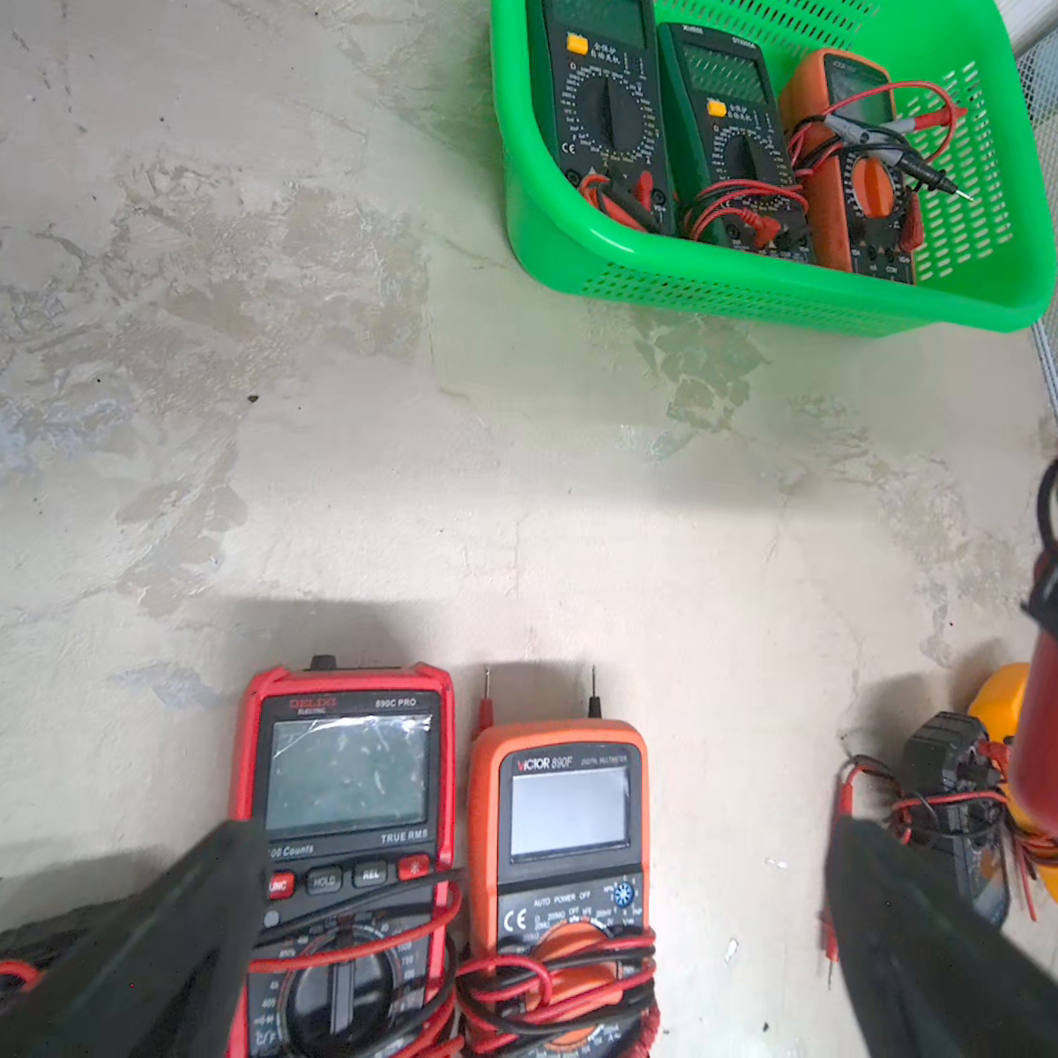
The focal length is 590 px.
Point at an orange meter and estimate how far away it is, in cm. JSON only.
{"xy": [557, 986], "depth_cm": 23.2}
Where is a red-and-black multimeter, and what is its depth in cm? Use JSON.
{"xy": [346, 736], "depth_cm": 22.1}
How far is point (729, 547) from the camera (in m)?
0.360
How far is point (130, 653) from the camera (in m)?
0.238
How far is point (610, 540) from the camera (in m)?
0.330
